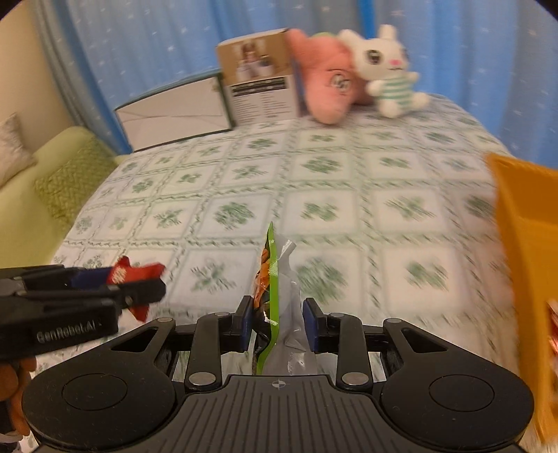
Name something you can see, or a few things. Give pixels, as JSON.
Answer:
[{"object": "green sofa", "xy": [42, 188]}]

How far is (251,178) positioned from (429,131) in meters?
0.309

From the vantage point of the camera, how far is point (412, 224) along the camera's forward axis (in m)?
0.242

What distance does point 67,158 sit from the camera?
88.3cm

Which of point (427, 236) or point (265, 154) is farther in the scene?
point (265, 154)

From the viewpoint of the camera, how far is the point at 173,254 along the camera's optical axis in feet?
0.921

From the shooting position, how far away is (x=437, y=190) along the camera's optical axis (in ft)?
0.872

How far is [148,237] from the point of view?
31.2 centimetres

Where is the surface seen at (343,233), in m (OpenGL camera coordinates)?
(0.064, 0.007, -0.252)

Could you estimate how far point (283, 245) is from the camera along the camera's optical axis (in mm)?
155

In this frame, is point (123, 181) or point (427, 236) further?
point (123, 181)

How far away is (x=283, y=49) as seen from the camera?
376 mm

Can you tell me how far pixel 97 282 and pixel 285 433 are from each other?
0.644ft

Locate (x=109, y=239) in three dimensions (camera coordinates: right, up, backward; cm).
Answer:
(-24.8, 0.2, -32.9)

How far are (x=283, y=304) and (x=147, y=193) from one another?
1.141 feet

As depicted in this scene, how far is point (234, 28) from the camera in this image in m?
0.614

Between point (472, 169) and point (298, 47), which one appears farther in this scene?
point (298, 47)

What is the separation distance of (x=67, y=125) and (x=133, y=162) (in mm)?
1209
